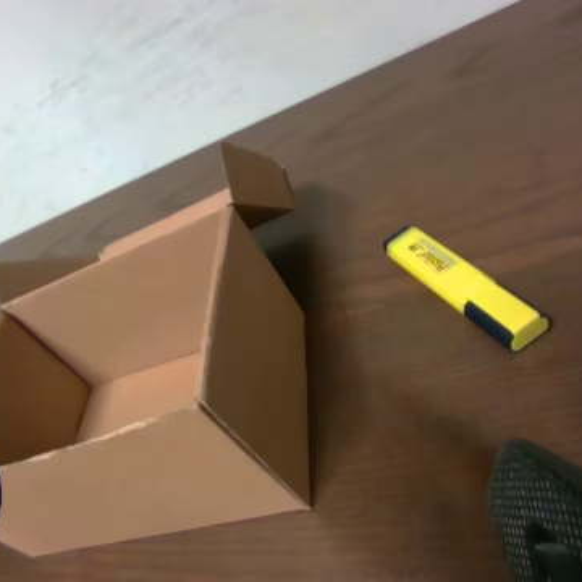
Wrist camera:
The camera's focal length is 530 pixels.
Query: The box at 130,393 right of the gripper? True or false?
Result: False
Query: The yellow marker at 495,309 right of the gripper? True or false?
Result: True
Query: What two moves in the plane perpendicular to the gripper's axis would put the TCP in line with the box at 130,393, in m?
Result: Left 0.082 metres and down 0.163 metres
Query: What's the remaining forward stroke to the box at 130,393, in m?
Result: 0.252 metres
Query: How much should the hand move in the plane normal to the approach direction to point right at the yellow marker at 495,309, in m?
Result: Right 0.126 metres and down 0.045 metres
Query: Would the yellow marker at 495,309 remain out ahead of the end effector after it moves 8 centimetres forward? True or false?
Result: True
